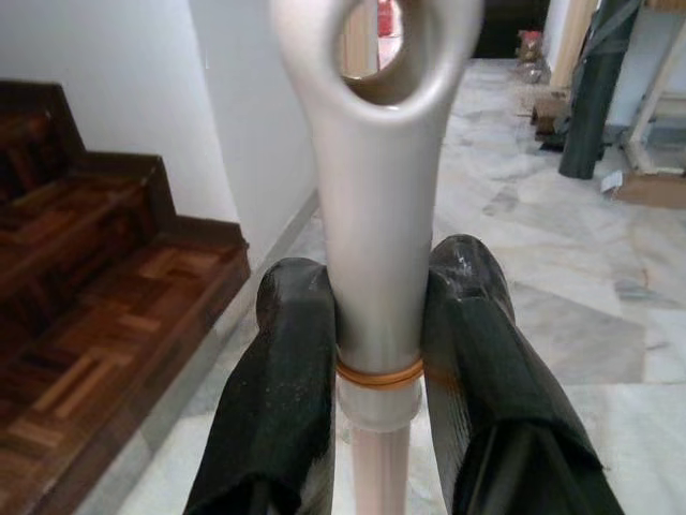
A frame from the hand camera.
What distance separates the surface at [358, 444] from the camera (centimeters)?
Around 12.1 cm.

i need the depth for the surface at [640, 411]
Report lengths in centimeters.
Around 89.1 cm.

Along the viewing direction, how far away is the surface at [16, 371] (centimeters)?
Around 83.4 cm.

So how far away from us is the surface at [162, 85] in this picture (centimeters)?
Around 94.1 cm.

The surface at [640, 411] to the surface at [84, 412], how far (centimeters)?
Around 106.9 cm.

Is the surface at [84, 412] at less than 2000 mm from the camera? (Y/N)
Y.

